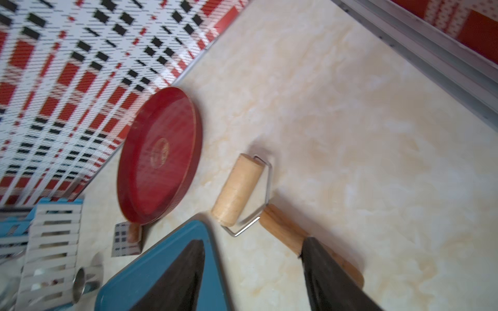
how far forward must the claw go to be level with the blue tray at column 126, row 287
That'd be 6 inches.
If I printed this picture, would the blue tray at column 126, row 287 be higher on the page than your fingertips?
No.
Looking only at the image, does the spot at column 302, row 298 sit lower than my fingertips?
Yes.
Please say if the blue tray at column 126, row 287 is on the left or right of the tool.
Hmm, left.
